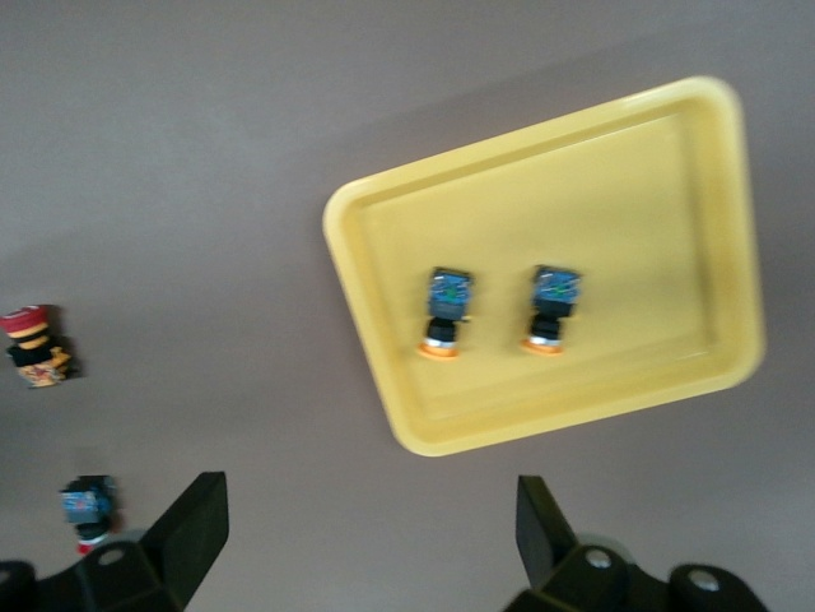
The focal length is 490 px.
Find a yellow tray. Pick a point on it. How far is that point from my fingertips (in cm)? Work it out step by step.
Where the fingertips would meet: pixel (378, 487), depth ~ 16.4 cm
Yellow tray: pixel (624, 191), depth ~ 41.7 cm
Forward = object depth - fingertip depth = 41.7 - 16.4 = 25.3 cm
Right of the fingertips ~ 19.3 cm
Down from the fingertips ~ -15.8 cm
Total distance = sqrt(forward**2 + right**2 + down**2) = sqrt(25.3**2 + 19.3**2 + (-15.8)**2) = 35.5 cm
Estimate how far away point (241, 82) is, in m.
0.409
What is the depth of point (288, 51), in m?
0.400
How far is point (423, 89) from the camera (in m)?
0.403
